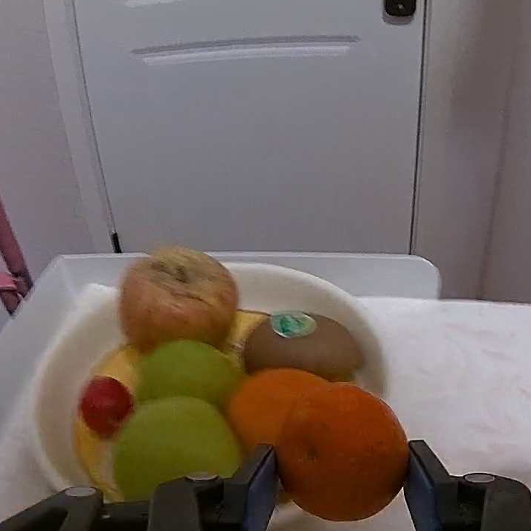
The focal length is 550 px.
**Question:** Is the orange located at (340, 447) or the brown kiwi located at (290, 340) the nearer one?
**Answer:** the orange

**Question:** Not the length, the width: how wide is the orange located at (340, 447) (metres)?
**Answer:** 0.034 metres

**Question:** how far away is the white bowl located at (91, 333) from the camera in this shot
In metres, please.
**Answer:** 0.316 metres

